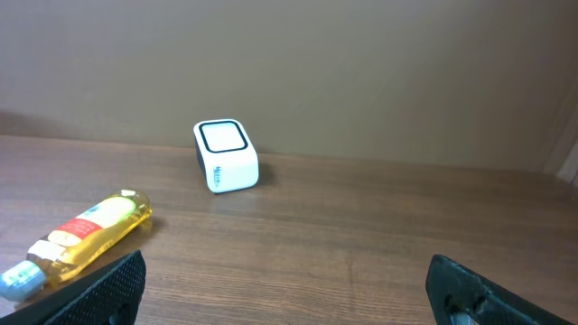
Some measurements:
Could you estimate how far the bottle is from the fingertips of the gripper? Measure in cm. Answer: 31.1 centimetres
